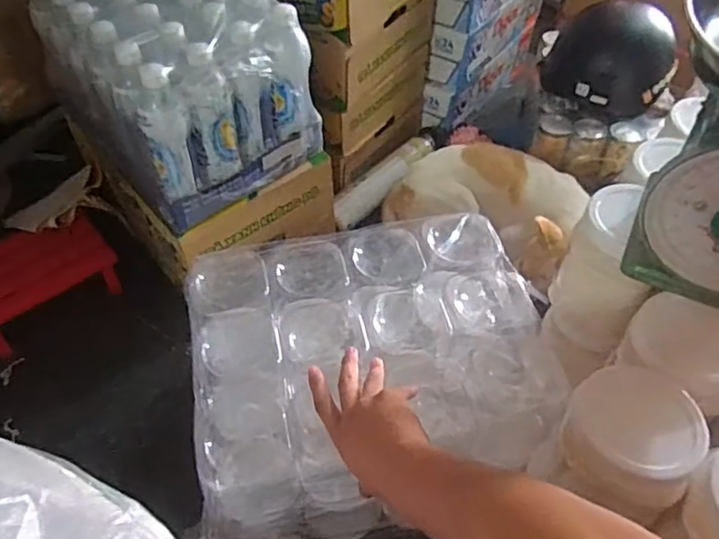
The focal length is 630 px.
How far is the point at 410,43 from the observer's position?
113.9 cm

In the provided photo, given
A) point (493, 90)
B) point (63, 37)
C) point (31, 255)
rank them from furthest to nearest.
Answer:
point (493, 90)
point (31, 255)
point (63, 37)

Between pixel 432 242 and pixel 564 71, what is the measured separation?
54.0cm

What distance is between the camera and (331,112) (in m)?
1.05

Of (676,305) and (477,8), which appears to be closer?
(676,305)

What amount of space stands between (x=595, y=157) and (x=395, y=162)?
13.61 inches

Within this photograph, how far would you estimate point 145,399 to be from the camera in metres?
0.95

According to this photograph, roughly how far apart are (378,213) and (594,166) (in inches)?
14.94

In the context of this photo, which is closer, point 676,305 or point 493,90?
point 676,305

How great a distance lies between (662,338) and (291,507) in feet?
1.34

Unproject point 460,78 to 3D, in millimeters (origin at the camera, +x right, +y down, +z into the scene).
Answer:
(195, -374, 1230)

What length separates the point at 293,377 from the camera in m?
0.75

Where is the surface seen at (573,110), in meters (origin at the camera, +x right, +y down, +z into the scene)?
(0.377, -0.282, 1.132)

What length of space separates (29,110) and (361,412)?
3.383 feet

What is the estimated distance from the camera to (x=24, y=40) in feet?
3.76

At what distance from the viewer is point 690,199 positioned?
52.1cm

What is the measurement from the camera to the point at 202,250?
890 mm

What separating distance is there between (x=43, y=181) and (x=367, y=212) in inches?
31.33

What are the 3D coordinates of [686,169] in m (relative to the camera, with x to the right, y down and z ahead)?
(0.257, -0.080, 0.513)

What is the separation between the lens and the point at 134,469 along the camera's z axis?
0.90 meters

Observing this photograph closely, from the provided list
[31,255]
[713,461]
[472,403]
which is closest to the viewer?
[713,461]

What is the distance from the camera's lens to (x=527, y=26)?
4.587 feet

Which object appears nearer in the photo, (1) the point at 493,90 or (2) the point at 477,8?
(2) the point at 477,8
